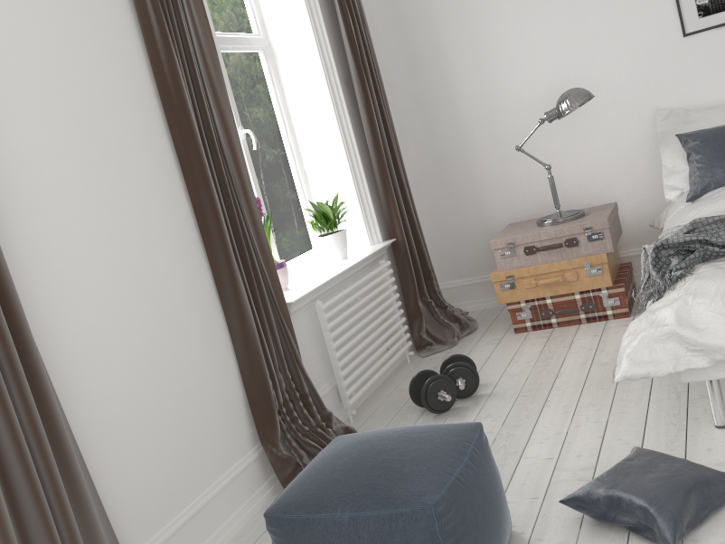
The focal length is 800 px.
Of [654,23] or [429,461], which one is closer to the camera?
[429,461]

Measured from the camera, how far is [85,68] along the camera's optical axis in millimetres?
2712

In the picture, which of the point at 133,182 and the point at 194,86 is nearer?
the point at 133,182

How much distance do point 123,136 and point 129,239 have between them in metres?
0.38

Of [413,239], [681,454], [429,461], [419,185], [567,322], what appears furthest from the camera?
[419,185]

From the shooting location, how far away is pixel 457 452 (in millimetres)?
2246

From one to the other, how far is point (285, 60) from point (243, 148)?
0.73 m

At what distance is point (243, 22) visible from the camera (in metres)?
4.42

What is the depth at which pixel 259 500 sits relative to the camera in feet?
10.4

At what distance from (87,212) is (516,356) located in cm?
238

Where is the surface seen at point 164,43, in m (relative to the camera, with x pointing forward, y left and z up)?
(3.01, 0.75, 0.87)

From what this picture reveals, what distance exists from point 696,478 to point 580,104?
262cm

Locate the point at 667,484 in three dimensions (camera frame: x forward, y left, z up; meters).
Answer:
(2.28, -0.86, -0.60)

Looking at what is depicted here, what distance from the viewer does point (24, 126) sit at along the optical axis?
2432mm

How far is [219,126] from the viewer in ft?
10.7

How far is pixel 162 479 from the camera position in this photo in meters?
2.72

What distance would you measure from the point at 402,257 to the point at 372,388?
2.83ft

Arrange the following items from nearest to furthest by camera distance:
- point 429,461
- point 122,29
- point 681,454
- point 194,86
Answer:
point 429,461 → point 681,454 → point 122,29 → point 194,86

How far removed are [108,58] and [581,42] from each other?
2.95 m

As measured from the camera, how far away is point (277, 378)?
332 cm

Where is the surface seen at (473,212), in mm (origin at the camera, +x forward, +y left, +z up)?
(5213, -721, 386)

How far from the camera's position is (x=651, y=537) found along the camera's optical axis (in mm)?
2221

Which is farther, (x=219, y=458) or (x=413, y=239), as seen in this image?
(x=413, y=239)
